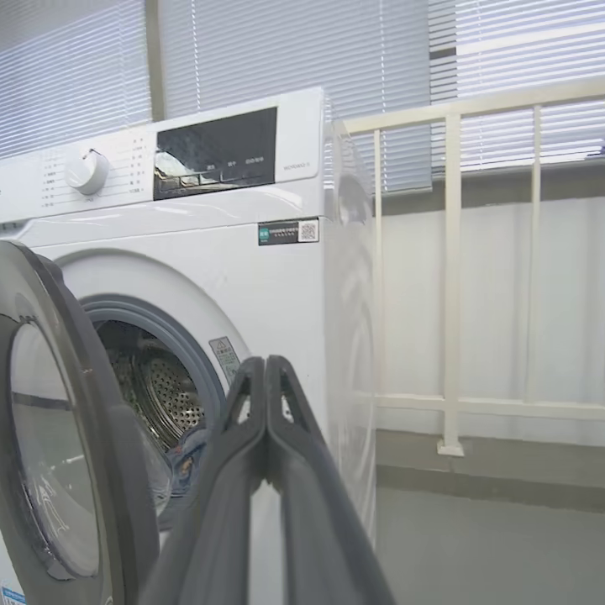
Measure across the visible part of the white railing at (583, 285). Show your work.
Actual size ~ 85.5 cm
Endpoints: (568, 82), (594, 420)
Size in the image = sqrt((594 - 568)**2 + (420 - 82)**2) = 339 px
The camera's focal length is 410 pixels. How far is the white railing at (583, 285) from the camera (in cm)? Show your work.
Distance from the camera = focal length * actual size / size in the image = 410 * 85.5 / 339 = 103.4 cm
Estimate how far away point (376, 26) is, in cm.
108.2
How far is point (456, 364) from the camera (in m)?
1.17
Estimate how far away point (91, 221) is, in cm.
48.9
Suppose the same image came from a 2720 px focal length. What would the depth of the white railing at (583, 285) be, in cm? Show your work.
Distance from the camera = focal length * actual size / size in the image = 2720 * 85.5 / 339 = 686.0 cm
